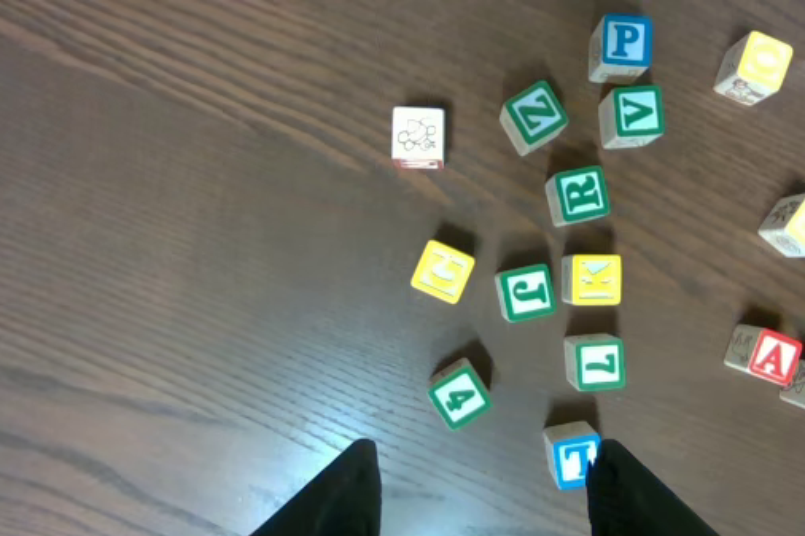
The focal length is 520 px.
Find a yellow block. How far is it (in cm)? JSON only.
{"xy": [439, 275], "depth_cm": 30.6}
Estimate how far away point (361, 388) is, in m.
0.34
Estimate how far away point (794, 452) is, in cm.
35.7
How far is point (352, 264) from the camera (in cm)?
33.2
